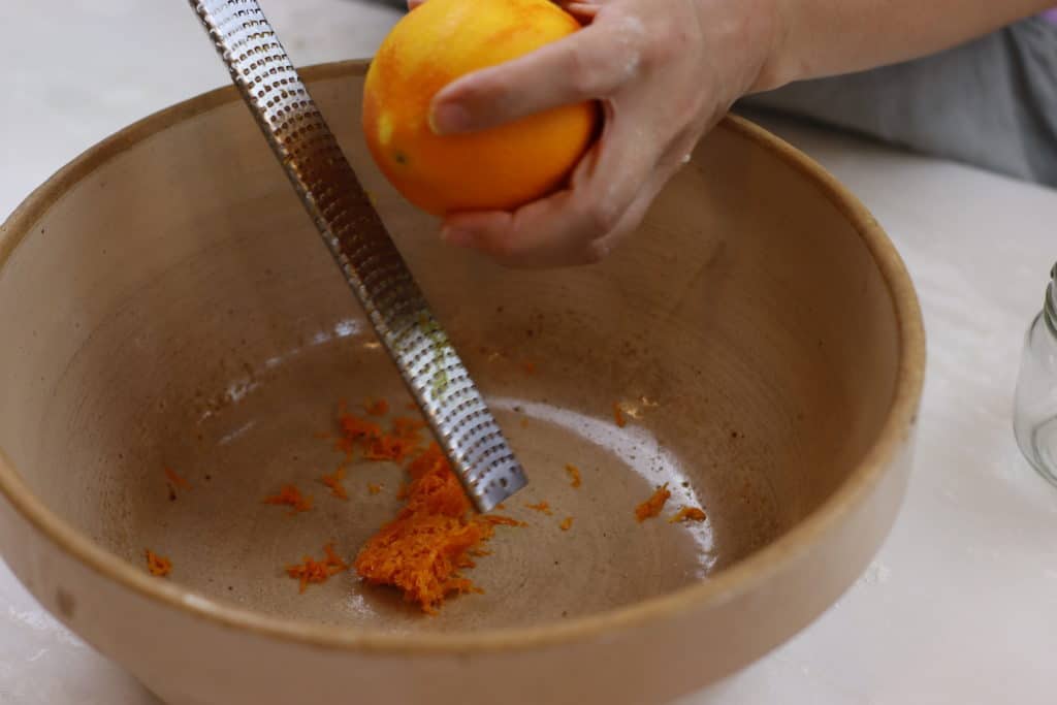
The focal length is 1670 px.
Looking at this photo, what's the depth of point (608, 349)? Answer in centimetres. 66.1 centimetres.
Looking at this photo, what's the depth of the pile of orange zest at (426, 538)? Answer in centimetres. 57.0 centimetres.
Looking at this photo, what's the depth of point (472, 180)? Answer in centimetres. 51.2 centimetres.
Looking at this photo, what's the depth of point (959, 356)? Answer in centimetres. 65.0 centimetres.
Looking at this photo, what's the depth of point (107, 404)? Answer in centimetres. 58.8 centimetres.
If you measured straight from point (959, 356) to the pile of orange zest at (426, 538) with a ruler, what would you get? Answer in centimetres. 22.7 centimetres.
